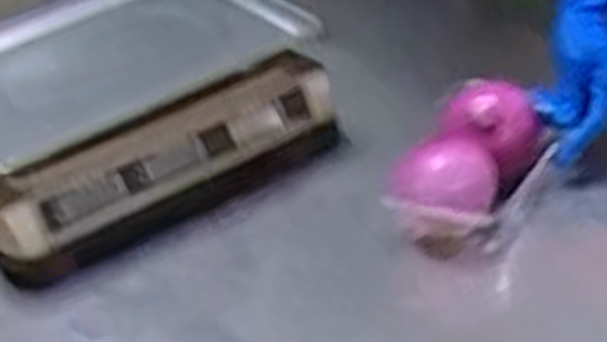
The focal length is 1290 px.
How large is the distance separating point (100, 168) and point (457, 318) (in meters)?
0.31

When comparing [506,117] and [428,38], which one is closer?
[506,117]

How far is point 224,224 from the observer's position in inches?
44.04

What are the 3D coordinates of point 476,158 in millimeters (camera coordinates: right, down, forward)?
(141, -10, 1048)

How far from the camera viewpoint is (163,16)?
3.818 ft

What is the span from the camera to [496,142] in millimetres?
1063

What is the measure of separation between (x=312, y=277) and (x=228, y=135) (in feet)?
0.51

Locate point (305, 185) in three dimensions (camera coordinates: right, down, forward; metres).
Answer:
(0.002, 0.013, 1.163)

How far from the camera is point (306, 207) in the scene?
115.2cm

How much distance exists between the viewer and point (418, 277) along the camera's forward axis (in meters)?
1.02

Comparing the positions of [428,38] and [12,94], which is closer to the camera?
[12,94]

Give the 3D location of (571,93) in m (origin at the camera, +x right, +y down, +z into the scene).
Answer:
(0.225, -0.065, 1.075)

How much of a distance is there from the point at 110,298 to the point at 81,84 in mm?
184

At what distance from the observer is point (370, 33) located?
4.722 feet

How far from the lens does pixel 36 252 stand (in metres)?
1.06

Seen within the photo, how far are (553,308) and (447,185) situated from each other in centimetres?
13.0

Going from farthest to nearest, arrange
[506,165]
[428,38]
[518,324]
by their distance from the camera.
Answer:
[428,38], [506,165], [518,324]

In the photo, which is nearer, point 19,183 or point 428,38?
point 19,183

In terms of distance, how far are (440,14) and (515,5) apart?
3.35 inches

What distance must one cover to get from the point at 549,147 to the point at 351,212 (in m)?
0.17

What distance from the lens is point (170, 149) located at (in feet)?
3.55

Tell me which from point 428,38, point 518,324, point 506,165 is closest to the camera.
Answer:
point 518,324

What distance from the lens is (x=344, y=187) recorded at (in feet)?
4.00
